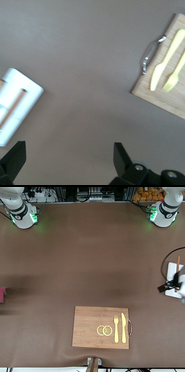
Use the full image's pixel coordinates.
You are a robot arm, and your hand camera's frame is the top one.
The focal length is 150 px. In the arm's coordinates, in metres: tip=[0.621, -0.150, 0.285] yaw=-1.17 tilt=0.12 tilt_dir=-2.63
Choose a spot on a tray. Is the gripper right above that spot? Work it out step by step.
Tray: at (28, 104)
Where the gripper would land: (74, 95)
Gap right in the image ~ -0.137 m
Gap up in the image ~ -0.022 m
Image right, in the arm's axes = (cos(yaw), sin(yaw)) = (cos(-1.17), sin(-1.17)) = (0.390, -0.921)
Image up, in the arm's axes = (-sin(yaw), cos(yaw)) = (0.921, 0.390)
Move = gap right * image right + gap up * image up = -0.137 * (0.390, -0.921) + (-0.022) * (0.921, 0.390) = (-0.074, 0.118) m
Target = tip + move = (0.621, -0.150) + (-0.074, 0.118) = (0.547, -0.032) m
Length of the move = sqrt((-0.074)**2 + 0.118**2) = 0.139 m
Lined up (within 0.02 m)? 0.139 >= 0.02, so no
